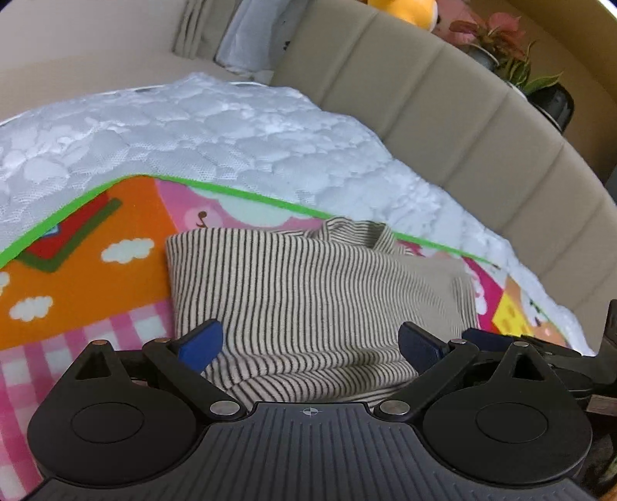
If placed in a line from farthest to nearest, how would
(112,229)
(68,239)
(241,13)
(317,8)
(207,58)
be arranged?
(207,58)
(241,13)
(317,8)
(112,229)
(68,239)

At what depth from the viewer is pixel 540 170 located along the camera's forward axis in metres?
0.48

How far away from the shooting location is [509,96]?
453 millimetres

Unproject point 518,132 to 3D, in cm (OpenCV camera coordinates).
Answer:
(46.5, -27.2, 47.3)

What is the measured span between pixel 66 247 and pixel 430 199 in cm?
54.9

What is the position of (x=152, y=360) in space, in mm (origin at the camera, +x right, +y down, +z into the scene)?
(-47, 32, 73)

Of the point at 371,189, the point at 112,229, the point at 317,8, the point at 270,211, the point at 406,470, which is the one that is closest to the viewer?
the point at 406,470

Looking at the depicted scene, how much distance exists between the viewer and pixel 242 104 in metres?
0.41

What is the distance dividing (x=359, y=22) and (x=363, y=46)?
70mm

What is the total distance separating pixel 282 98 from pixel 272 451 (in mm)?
620

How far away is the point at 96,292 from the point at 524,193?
29.31 inches

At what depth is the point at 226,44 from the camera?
1.02 m

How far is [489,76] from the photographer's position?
0.46m

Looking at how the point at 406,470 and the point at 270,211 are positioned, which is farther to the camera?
the point at 270,211

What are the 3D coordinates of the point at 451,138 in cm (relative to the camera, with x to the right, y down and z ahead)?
(31.8, -26.0, 55.2)

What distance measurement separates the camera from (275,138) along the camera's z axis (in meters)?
0.39

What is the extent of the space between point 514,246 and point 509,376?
2.220ft

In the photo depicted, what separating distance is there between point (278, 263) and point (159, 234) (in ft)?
0.29

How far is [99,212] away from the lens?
16.3cm

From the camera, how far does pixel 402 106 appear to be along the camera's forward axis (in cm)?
57.0

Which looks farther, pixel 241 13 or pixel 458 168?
pixel 241 13

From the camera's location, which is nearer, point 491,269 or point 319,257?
point 319,257

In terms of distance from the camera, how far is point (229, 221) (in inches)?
8.52
